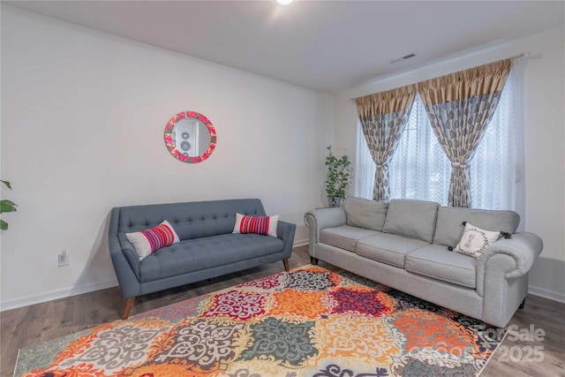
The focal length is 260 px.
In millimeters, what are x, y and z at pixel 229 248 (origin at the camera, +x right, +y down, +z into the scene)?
(-565, 635, 2799)

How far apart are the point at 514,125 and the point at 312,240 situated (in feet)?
8.37

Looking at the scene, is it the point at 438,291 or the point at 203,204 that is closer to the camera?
the point at 438,291

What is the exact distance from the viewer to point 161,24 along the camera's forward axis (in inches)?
101

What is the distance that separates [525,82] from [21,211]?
511 cm

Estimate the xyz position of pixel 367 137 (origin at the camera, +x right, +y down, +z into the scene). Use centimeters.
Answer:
(134, -80, 415)

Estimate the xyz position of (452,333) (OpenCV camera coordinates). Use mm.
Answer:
(1326, 1130, 2064)

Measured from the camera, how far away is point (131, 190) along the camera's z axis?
298cm

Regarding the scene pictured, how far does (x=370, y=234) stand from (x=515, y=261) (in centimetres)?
144

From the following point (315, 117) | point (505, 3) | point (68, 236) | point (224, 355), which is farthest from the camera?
point (315, 117)

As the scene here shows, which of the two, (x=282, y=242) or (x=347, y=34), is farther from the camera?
(x=282, y=242)

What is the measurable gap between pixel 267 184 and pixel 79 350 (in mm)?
2818

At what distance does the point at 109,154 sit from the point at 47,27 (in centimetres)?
125

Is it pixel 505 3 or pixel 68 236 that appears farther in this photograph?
pixel 68 236

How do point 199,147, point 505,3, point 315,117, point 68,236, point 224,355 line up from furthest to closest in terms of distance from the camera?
1. point 315,117
2. point 199,147
3. point 68,236
4. point 505,3
5. point 224,355

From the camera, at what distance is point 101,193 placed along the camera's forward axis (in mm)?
2803

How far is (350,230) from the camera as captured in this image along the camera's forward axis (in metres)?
3.37

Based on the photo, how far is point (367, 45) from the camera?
2.91 m

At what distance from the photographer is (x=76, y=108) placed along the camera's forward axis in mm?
2641

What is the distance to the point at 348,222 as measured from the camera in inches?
148

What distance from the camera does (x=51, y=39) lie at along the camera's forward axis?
2.50 meters

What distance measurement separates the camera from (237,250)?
283 cm

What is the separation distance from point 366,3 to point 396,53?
1.12 meters
